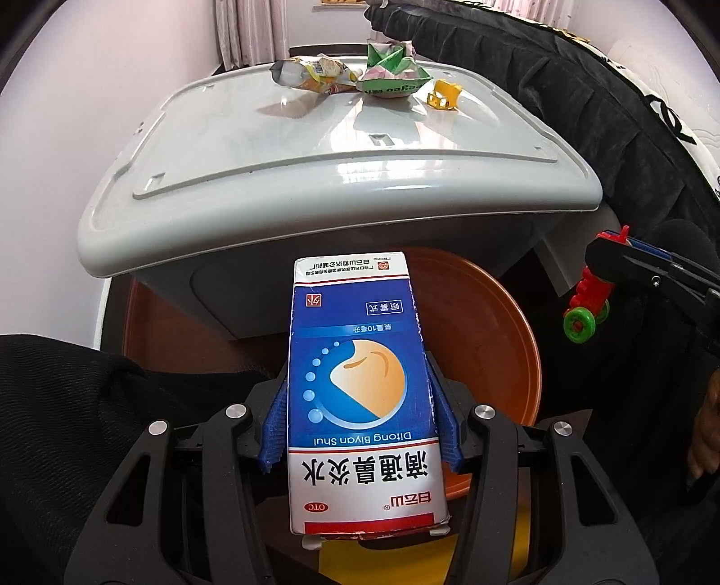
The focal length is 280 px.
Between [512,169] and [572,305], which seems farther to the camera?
[512,169]

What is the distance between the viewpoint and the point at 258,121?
254 millimetres

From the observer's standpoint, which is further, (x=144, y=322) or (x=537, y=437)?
(x=144, y=322)

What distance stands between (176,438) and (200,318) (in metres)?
0.340

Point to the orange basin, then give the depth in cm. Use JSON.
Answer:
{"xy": [495, 324], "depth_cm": 28.0}

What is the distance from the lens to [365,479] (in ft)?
0.236

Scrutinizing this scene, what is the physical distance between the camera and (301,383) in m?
0.092

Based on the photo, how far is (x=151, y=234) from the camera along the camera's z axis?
161mm

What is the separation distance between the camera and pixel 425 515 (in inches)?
2.50

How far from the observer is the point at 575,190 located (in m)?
0.238

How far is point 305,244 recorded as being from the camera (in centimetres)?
24.3

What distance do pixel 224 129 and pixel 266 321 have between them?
28.9 cm

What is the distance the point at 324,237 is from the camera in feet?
0.783

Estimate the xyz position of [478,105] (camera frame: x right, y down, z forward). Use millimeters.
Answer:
(182, -296, 332)

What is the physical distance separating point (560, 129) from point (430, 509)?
1.851ft

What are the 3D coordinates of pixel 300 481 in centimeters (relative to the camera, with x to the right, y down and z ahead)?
(-2.0, 5.9, 7.1)

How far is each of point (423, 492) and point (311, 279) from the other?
9.4 centimetres

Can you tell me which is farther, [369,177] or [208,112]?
[208,112]
